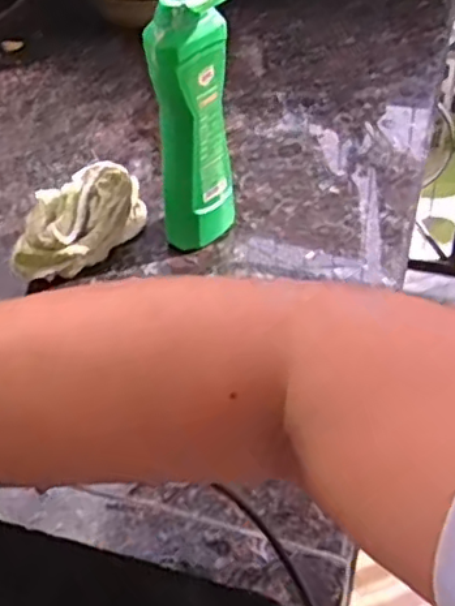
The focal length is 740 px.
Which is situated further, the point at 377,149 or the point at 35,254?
the point at 377,149

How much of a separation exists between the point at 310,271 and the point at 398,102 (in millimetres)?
279

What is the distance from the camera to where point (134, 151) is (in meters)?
0.709

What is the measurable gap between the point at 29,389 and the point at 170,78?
1.066 feet

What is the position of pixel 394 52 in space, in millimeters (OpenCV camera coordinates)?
(192, -288, 831)

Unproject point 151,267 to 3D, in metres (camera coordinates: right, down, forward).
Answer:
(-0.061, -0.029, 0.601)

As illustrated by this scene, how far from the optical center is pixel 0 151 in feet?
2.359

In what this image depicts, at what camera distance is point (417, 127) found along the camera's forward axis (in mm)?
732

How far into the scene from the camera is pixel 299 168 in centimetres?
68.3

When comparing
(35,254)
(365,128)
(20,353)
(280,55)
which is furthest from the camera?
(280,55)

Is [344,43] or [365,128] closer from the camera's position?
[365,128]

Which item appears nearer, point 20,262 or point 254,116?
point 20,262

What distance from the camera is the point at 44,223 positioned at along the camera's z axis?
0.566m

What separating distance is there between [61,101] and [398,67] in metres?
0.374

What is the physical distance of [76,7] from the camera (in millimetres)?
940

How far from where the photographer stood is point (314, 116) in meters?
0.751

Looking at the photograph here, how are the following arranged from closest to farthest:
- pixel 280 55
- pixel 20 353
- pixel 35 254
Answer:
pixel 20 353 → pixel 35 254 → pixel 280 55

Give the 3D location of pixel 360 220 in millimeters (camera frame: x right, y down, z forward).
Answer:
(113, -70, 627)

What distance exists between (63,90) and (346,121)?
1.025ft

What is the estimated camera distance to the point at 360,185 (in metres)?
0.658

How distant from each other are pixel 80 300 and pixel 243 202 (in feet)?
1.391

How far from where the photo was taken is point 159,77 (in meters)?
0.505
